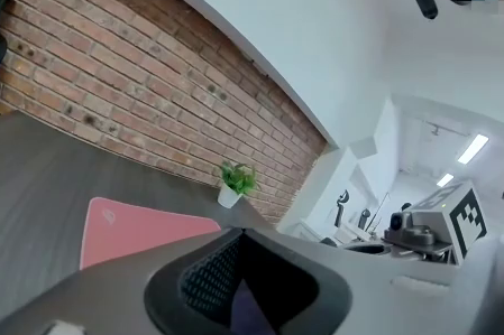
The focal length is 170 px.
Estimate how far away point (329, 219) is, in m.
1.813
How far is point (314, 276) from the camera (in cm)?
5.4
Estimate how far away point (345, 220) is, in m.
2.751
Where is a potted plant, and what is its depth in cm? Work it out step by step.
Pixel: (237, 178)
Edge pixels: (236, 201), (238, 164)
Size in pixels = sqrt((238 - 236)^2 + (201 - 164)^2) = 37 px
True size ≈ 17.3 cm
Distance = focal length * true size / size in pixels = 170 * 17.3 / 37 = 79.5 cm
